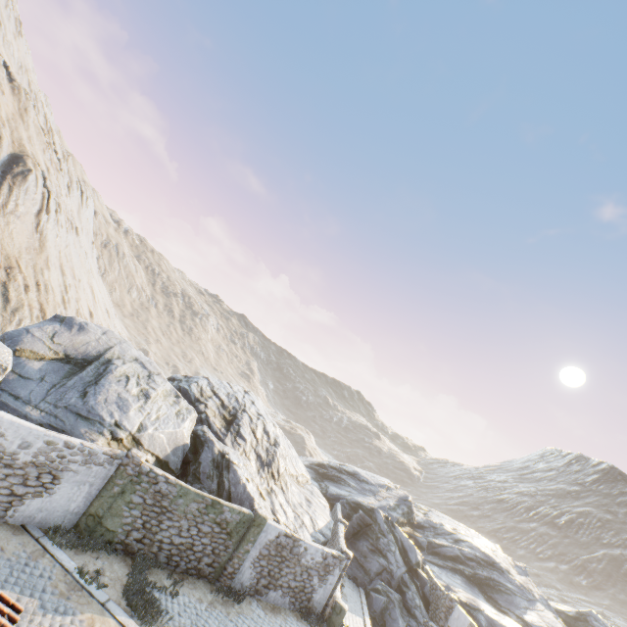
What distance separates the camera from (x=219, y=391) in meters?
25.2

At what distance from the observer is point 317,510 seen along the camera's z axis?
2398 cm

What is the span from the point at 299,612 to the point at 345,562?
3.05 m

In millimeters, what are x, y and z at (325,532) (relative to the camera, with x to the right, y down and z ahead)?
(856, 15300, 21906)

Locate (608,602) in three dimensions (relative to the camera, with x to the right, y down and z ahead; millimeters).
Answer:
(62950, 61488, 66812)

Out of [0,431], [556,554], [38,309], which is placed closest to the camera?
[0,431]

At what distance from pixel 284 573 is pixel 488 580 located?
25505 millimetres

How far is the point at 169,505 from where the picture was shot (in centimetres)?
1286

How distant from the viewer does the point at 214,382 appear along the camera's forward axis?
84.8 ft

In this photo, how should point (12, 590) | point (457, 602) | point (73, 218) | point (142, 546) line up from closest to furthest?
1. point (12, 590)
2. point (142, 546)
3. point (457, 602)
4. point (73, 218)

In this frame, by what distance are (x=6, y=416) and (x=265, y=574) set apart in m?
12.6

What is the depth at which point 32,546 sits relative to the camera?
1012 centimetres

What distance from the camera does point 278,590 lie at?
1491 cm

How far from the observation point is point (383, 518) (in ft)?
85.9

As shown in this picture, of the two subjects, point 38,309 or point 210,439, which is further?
point 38,309

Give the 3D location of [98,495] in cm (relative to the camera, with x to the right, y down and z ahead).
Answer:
(-809, 684, 1180)

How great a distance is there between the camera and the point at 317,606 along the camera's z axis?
15852mm

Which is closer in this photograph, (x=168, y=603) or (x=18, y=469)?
(x=18, y=469)

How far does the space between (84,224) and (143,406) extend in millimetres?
64567

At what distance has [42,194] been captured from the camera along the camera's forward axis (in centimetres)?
3212

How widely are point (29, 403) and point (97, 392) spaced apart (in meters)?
2.27

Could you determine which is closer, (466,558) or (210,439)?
(210,439)

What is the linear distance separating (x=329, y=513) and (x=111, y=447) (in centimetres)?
1962
